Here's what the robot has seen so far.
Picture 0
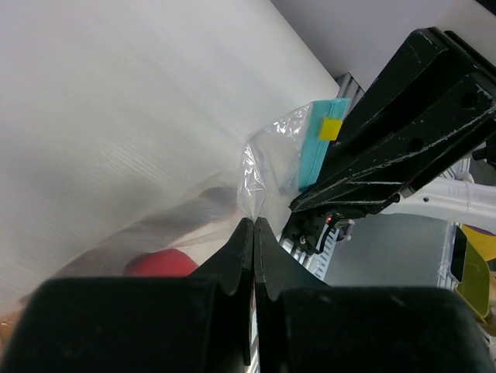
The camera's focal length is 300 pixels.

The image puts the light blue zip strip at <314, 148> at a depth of 17.2 centimetres.
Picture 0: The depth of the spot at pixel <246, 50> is 50.4 centimetres.
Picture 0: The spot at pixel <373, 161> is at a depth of 18.0 centimetres.
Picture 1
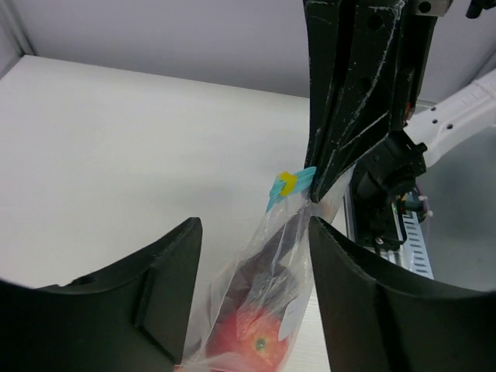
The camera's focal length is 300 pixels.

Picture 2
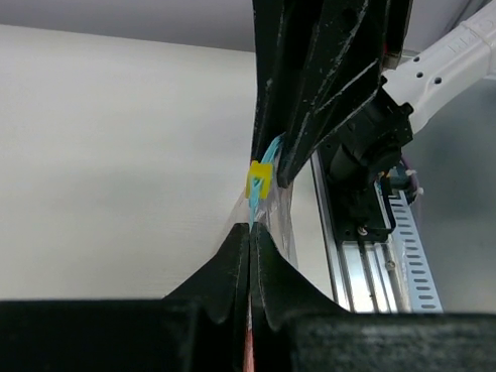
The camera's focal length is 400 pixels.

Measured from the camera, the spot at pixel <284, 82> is 18.4 centimetres away.
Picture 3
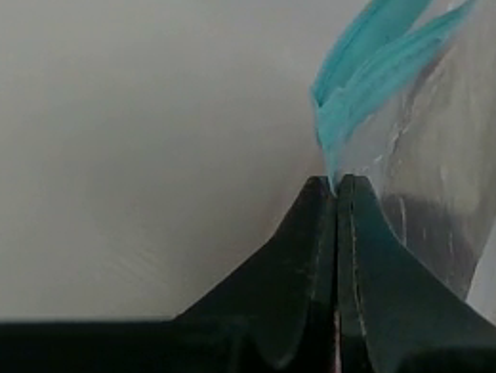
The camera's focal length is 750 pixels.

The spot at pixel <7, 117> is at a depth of 38.3 centimetres.
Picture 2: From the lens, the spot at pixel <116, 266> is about 42.7 centimetres away.
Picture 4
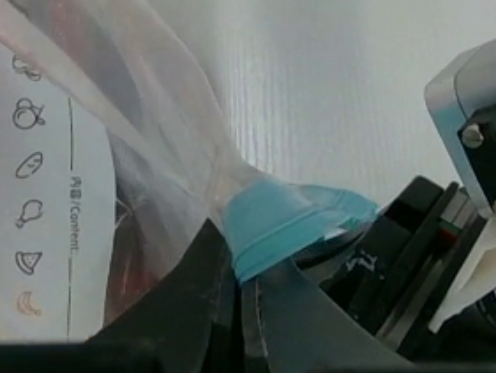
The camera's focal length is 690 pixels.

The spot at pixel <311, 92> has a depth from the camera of 36.0 centimetres.
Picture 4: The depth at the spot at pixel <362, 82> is 37.0 centimetres.
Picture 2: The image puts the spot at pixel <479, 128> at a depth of 66.8 centimetres.
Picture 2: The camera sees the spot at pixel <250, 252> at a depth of 11.2 centimetres.
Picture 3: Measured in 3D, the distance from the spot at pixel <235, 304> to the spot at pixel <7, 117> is 32.3 centimetres.
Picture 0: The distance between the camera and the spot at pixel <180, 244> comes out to 39.0 centimetres.
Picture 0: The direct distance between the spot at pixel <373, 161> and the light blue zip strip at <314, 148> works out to 3.8 centimetres.
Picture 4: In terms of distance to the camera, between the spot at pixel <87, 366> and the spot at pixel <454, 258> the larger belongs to the spot at pixel <454, 258>.
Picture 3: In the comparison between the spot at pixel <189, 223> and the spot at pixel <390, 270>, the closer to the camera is the spot at pixel <390, 270>.
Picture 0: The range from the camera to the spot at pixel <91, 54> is 35.9 centimetres.
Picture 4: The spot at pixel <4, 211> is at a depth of 28.8 centimetres.
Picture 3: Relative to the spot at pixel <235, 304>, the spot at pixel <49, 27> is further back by 32.2 centimetres.
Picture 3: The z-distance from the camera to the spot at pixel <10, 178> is 37.2 centimetres.
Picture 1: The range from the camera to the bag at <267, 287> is 22.0 centimetres.
